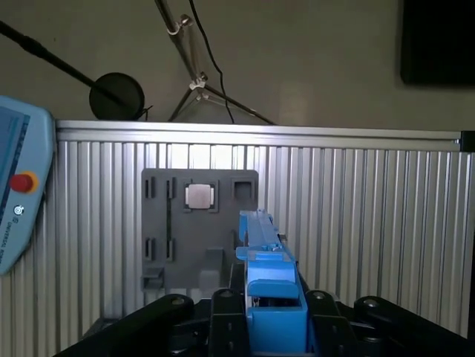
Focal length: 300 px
| the disk width estimate | 2.0 inches |
| the teach pendant at (19, 194) distance from the disk at (200, 196) | 11.7 inches |
| distance from camera to the disk | 20.1 inches |
